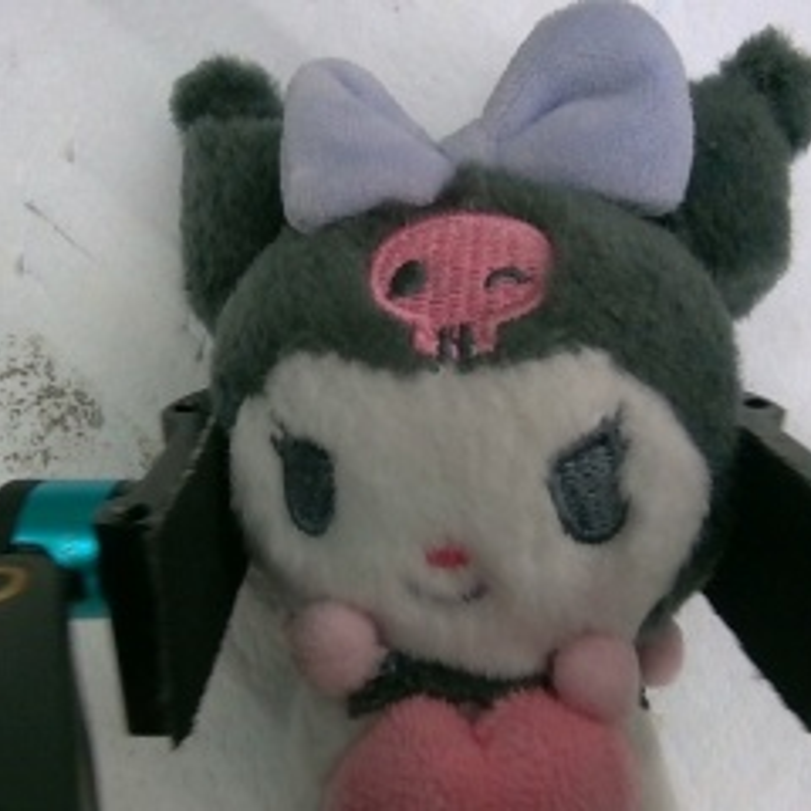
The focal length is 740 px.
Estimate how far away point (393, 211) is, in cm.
7.8
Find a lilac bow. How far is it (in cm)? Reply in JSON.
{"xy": [586, 123], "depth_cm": 8.2}
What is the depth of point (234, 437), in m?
0.071
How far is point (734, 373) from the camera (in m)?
0.067
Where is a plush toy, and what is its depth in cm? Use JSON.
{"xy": [471, 295], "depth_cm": 7.3}
